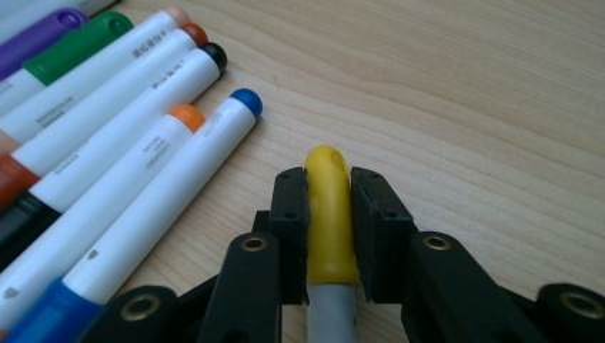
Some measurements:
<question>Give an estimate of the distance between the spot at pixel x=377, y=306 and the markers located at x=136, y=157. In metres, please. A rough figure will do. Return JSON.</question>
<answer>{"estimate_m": 0.09}</answer>
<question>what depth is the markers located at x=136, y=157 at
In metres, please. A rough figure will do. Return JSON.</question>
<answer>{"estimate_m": 0.11}</answer>
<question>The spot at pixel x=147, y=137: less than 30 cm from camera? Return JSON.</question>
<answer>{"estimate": true}</answer>
